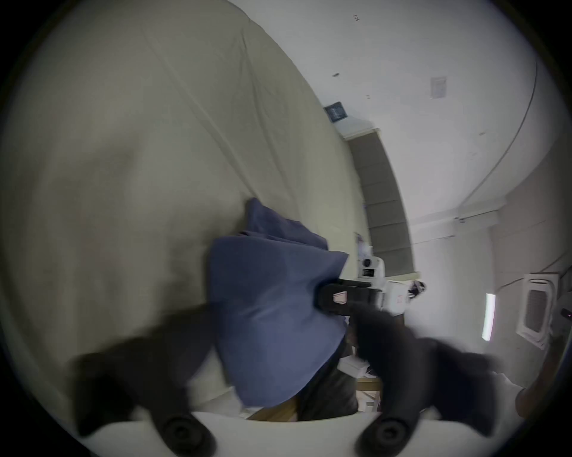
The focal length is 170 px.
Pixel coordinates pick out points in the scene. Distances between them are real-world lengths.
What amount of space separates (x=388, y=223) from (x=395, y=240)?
120mm

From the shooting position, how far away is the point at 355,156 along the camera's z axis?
3.738 feet

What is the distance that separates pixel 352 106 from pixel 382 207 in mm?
813

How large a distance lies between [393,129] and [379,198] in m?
0.820

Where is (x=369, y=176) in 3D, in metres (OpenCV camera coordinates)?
(0.588, -0.376, 1.075)

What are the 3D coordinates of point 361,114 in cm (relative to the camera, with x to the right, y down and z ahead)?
(60.6, -93.4, 108.0)

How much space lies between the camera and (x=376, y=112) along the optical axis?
1.049 meters

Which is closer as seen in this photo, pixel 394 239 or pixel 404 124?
pixel 394 239

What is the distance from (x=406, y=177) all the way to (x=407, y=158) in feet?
0.708

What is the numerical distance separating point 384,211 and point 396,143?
852 mm

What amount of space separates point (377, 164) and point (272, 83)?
103.7cm

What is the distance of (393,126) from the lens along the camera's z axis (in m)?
1.164

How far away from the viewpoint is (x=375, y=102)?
95.1 centimetres

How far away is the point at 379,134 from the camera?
1197mm

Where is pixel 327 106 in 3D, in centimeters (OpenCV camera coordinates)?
(30.4, -91.3, 102.4)

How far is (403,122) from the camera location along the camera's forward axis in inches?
42.92

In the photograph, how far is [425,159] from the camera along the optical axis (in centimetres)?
131.7

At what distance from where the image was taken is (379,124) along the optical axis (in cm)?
116.8

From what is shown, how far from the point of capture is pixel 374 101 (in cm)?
94.4
